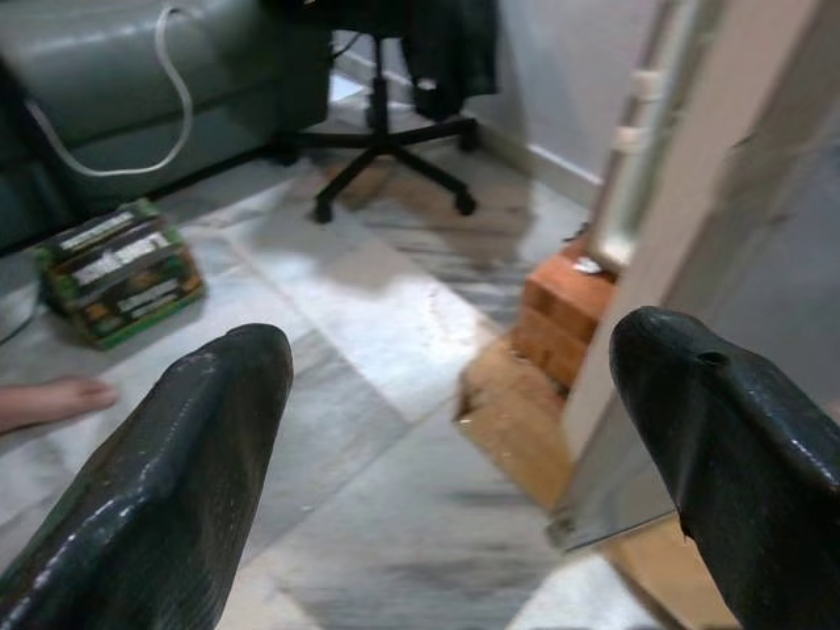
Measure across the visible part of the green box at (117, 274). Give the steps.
True span: about 23.0 cm
Edges: (91, 221), (144, 329)
Apparent span = sqrt((144 - 91)^2 + (329 - 221)^2) = 120 px
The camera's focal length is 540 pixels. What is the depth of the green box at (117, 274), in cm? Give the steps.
Depth = focal length * true span / apparent span = 540 * 23.0 / 120 = 103.5 cm
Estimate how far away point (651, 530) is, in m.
0.79
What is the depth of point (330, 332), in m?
1.06
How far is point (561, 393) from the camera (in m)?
0.96
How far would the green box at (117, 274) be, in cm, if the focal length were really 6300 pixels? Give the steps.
Depth = focal length * true span / apparent span = 6300 * 23.0 / 120 = 1207.5 cm
